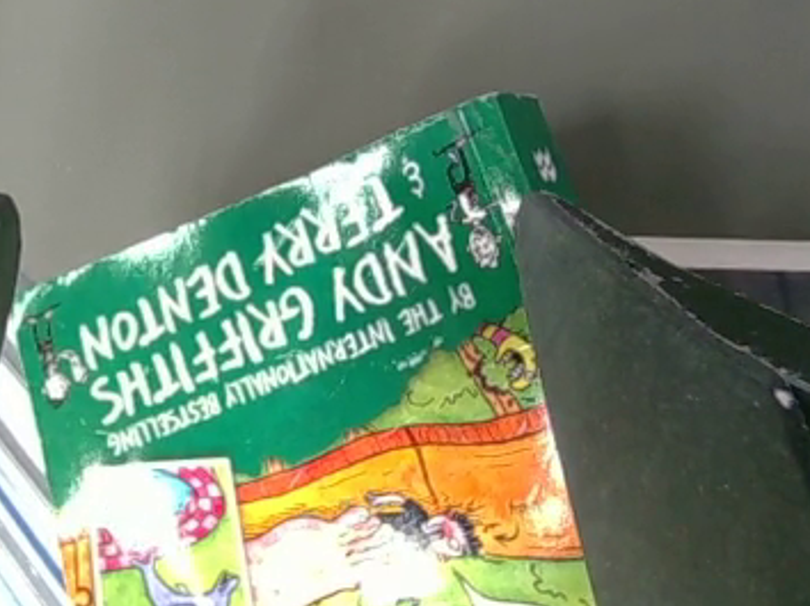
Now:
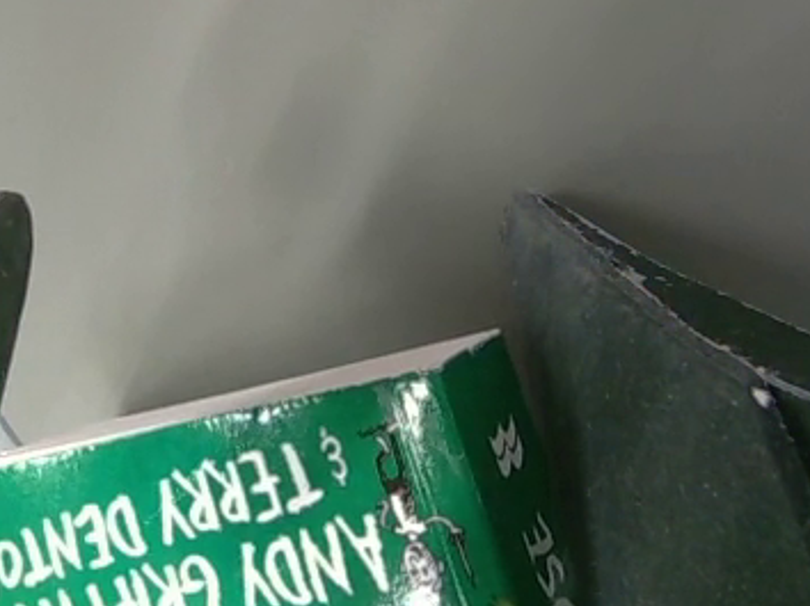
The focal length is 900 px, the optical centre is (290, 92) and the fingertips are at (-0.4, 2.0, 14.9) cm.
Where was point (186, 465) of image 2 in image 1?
[286, 216]
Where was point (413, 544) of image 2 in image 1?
[476, 228]
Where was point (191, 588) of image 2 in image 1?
[288, 315]
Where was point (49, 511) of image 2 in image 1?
[163, 280]
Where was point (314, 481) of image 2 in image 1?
[396, 201]
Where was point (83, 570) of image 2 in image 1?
[193, 322]
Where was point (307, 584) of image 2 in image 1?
[389, 285]
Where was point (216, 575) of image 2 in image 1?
[310, 299]
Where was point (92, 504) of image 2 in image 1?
[203, 265]
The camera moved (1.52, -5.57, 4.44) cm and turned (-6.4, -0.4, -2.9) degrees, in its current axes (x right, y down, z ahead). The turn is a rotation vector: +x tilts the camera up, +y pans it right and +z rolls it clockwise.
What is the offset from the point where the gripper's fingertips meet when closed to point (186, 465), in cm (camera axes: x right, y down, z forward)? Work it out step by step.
Match in image 1: (286, 216)
Lens distortion: small
Corrected for the turn = (286, 216) rotated by (6.4, 0.4, 2.9) degrees = (289, 115)
Parallax in y = 115 - 465 = -350 px
Pixels from centre = 115 - 92 = 23 px
Depth = (focal length · move down - pixels from centre · move ahead) / parallax = (900 · (-5.57) - 23 · 4.44) / (-350) = (-5013 - 102.12) / (-350) = -5115.12 / (-350) = 14.6 cm
Right of the camera = (x - centre x) · depth / focal length = (186 - 290) · 14.6 / 900 = -1.7 cm
Down from the camera = (y - centre y) · depth / focal length = (465 - 92) · 14.6 / 900 = 6.1 cm
Offset = (right, down, depth) - fingertips = (-1.7, 6.1, 14.6) - (-0.4, 2.0, 14.9) = (-1.3, 4.1, -0.3) cm
If I closed now, would that point be between the fingertips? no
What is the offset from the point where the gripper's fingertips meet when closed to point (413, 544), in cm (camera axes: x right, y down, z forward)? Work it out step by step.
Match in image 1: (476, 228)
Lens distortion: small
Corrected for the turn = (476, 228) rotated by (6.4, 0.4, 2.9) degrees = (476, 136)
Parallax in y = 136 - 544 = -408 px
Pixels from centre = 136 - 92 = 44 px
Depth = (focal length · move down - pixels from centre · move ahead) / parallax = (900 · (-5.57) - 44 · 4.44) / (-408) = (-5013 - 195.36) / (-408) = -5208.36 / (-408) = 12.8 cm
Right of the camera = (x - centre x) · depth / focal length = (413 - 290) · 12.8 / 900 = 1.7 cm
Down from the camera = (y - centre y) · depth / focal length = (544 - 92) · 12.8 / 900 = 6.4 cm
Offset = (right, down, depth) - fingertips = (1.7, 6.4, 12.8) - (-0.4, 2.0, 14.9) = (2.1, 4.4, -2.1) cm
If I closed now, would that point be between the fingertips? maybe
